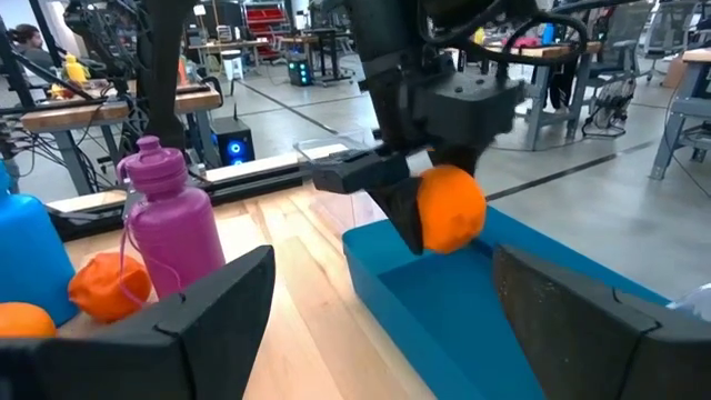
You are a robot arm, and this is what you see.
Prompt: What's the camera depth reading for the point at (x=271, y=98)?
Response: 17.7 ft

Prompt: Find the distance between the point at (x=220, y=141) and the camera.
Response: 7.9 ft

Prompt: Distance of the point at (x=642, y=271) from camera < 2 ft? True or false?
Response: false

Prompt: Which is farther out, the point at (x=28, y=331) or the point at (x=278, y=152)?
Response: the point at (x=278, y=152)

